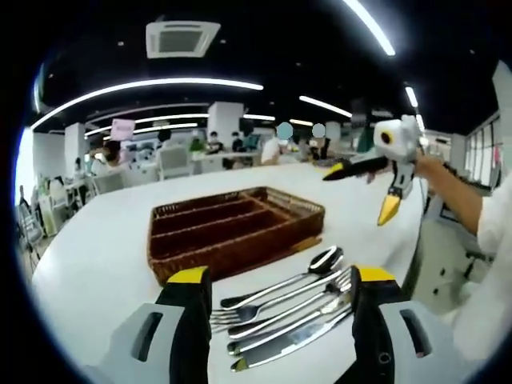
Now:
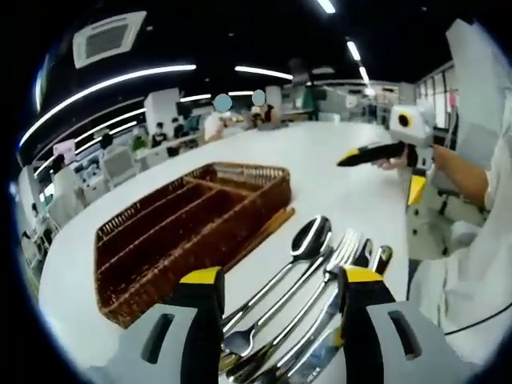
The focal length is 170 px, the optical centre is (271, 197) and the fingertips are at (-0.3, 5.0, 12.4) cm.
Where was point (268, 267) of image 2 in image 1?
[287, 272]
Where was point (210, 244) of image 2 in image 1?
[249, 246]
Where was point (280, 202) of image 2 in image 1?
[312, 231]
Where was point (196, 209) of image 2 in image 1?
[244, 219]
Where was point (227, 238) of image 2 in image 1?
[263, 246]
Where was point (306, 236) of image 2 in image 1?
[322, 257]
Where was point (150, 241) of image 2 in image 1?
[200, 231]
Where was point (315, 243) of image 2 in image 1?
[327, 264]
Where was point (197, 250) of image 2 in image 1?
[238, 247]
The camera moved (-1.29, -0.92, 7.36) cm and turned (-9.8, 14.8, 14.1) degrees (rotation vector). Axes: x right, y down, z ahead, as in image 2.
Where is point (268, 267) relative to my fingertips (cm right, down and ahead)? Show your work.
In image 1: (287, 272)
Lens distortion: too large to triangulate
Depth by eye ≈ 18.1 cm
Right of the camera ≈ -0.3 cm
Down from the camera ≈ 8.0 cm
From the fingertips = (right, down, depth) - fingertips = (-0.3, 8.0, 18.1) - (-0.3, 5.0, 12.4) = (0.0, 3.0, 5.7) cm
If I closed now, would that point be between the fingertips? no
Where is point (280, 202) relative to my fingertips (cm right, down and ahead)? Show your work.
In image 1: (312, 231)
Lens distortion: too large to triangulate
Depth by eye ≈ 27.6 cm
Right of the camera = (x - centre x) · depth / focal length = (280 - 271) · 27.6 / 170 = 1.5 cm
Down from the camera = (y - centre y) · depth / focal length = (202 - 197) · 27.6 / 170 = 0.8 cm
From the fingertips = (right, down, depth) - fingertips = (1.5, 0.8, 27.6) - (-0.3, 5.0, 12.4) = (1.8, -4.2, 15.2) cm
If I closed now, would that point be between the fingertips? no
